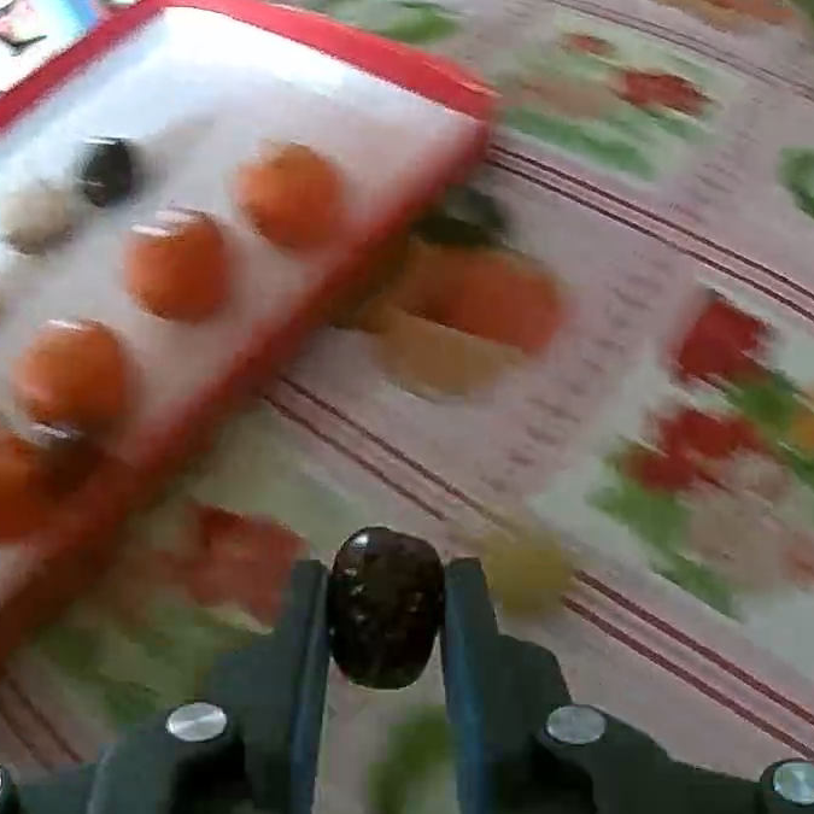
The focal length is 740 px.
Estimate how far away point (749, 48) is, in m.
0.282
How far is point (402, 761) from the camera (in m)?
0.160
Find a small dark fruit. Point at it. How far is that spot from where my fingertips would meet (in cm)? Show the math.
Where the fingertips would meet: pixel (385, 604), depth ~ 12.9 cm
Small dark fruit: pixel (384, 581), depth ~ 10.8 cm
Ahead = object depth - fingertip depth = 10.8 - 12.9 = -2.1 cm
Right of the fingertips ~ 0.0 cm
Down from the fingertips ~ -0.9 cm
Total distance = sqrt(ahead**2 + right**2 + down**2) = sqrt((-2.1)**2 + 0.0**2 + (-0.9)**2) = 2.3 cm
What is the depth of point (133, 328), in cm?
23.2
